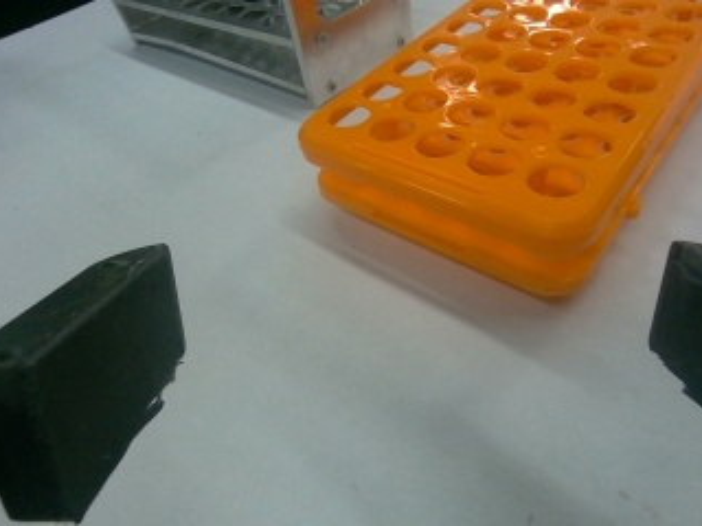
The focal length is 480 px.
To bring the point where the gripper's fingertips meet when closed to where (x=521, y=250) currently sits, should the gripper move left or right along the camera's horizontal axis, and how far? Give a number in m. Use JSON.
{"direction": "right", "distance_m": 0.041}

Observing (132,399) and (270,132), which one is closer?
(132,399)

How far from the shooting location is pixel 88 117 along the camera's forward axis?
35.4 centimetres

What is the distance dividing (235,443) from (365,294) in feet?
0.239

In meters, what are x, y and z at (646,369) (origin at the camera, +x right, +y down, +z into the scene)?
(0.097, 0.035, 0.150)

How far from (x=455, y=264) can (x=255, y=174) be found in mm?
129

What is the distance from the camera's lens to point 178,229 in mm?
248

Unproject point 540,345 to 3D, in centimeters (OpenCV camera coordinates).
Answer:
(6.7, 2.9, 16.4)

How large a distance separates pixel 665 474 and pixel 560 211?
8.1 centimetres

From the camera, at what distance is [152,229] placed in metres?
0.252

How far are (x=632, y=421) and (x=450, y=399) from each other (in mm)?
56

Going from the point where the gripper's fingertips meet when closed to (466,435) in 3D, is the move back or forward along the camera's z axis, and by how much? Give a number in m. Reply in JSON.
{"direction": "forward", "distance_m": 0.036}

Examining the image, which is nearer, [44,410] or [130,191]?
[44,410]

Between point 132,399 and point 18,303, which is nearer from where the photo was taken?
point 132,399

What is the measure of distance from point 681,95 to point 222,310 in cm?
20.1

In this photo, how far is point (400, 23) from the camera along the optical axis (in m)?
0.324

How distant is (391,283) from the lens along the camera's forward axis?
0.196m

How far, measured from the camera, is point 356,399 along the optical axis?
0.538 ft

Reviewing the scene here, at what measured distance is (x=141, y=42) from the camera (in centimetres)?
43.6

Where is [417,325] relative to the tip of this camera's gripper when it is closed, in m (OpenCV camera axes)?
(0.010, 0.017, 0.068)

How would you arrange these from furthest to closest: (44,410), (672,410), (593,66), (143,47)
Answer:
(143,47)
(593,66)
(672,410)
(44,410)

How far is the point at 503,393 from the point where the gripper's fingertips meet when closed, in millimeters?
66

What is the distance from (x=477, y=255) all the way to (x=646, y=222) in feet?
0.269

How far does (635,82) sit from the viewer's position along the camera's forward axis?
182 millimetres

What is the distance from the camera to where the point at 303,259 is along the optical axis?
215mm

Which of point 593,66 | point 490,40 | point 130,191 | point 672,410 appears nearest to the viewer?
point 672,410

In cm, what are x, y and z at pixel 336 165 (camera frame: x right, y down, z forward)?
(-0.5, -3.9, 19.0)
